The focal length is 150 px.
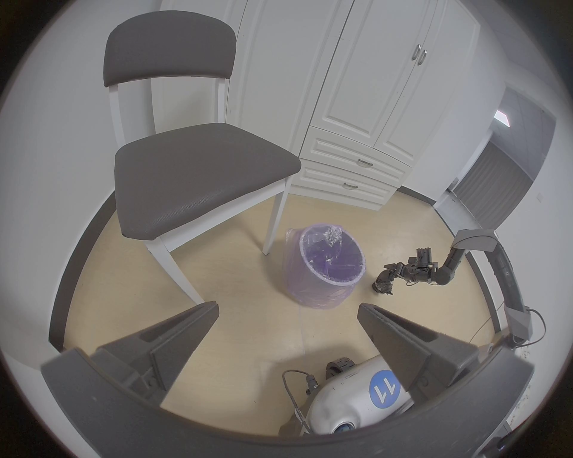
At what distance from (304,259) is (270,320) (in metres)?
0.276

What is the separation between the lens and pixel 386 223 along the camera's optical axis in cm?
110.3

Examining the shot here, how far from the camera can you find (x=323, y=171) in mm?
879

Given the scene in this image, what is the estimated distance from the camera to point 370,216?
1.095 meters

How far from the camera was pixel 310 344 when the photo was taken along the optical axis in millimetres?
476

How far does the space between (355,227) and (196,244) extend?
2.988ft

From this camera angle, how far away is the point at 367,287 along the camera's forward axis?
689mm

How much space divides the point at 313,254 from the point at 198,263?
45.0cm

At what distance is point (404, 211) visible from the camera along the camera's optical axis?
135.7 centimetres

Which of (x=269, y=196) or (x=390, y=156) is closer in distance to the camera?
(x=269, y=196)

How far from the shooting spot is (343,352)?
0.474 metres

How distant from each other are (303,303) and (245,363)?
30.0 centimetres

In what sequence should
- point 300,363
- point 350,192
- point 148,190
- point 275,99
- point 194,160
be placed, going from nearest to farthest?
point 148,190 → point 194,160 → point 300,363 → point 275,99 → point 350,192

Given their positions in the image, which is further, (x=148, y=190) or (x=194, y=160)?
(x=194, y=160)

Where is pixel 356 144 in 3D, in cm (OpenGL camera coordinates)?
(38.8, 47.1, -73.7)

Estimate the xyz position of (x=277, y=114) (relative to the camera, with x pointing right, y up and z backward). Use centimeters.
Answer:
(-3.7, 53.9, -62.2)

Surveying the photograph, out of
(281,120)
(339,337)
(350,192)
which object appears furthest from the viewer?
(350,192)

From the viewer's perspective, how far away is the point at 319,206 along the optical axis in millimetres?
1000

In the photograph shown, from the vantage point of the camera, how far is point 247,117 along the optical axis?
2.022 ft

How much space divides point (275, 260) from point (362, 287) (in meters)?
0.446

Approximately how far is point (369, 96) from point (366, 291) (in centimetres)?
95.3

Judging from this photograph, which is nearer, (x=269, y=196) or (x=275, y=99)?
(x=269, y=196)

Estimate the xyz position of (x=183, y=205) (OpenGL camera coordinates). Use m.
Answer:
(-0.140, 0.034, -0.188)
